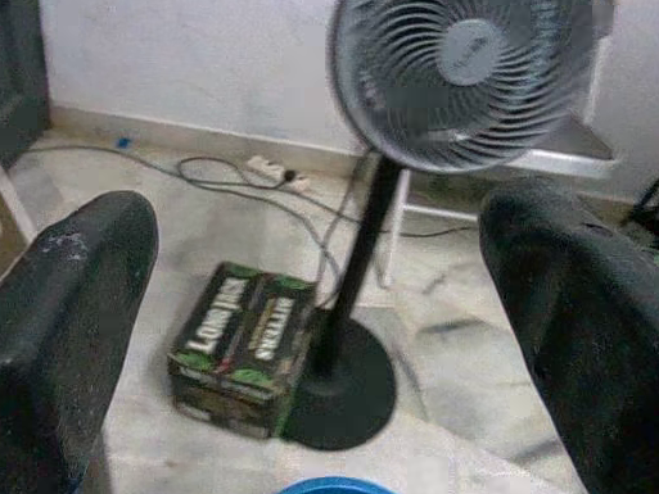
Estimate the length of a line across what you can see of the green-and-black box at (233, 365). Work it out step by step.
True size ≈ 25.7 cm
Endpoints: (215, 424), (264, 273)
Size in pixels = sqrt((264 - 215)^2 + (424 - 273)^2) = 159 px
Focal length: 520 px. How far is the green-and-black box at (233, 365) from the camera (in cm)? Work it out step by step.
Depth = focal length * true size / size in pixels = 520 * 25.7 / 159 = 84.1 cm
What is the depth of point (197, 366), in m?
0.788
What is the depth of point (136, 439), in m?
0.823
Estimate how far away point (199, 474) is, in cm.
80.0
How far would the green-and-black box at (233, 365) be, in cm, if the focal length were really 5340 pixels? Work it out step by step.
Depth = focal length * true size / size in pixels = 5340 * 25.7 / 159 = 863.1 cm
